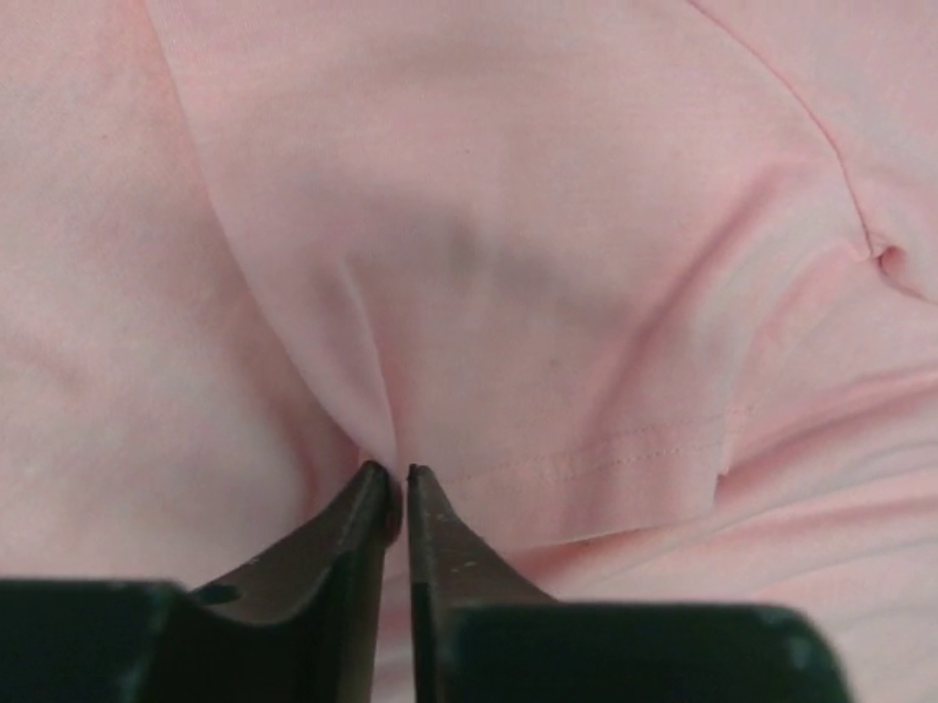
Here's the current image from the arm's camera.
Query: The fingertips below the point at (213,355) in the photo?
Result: yes
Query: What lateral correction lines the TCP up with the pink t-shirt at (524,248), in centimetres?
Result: right 3 cm
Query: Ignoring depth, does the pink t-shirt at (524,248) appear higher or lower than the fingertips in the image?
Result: higher
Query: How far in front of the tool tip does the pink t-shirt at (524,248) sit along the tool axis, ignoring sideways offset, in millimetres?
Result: about 46 mm
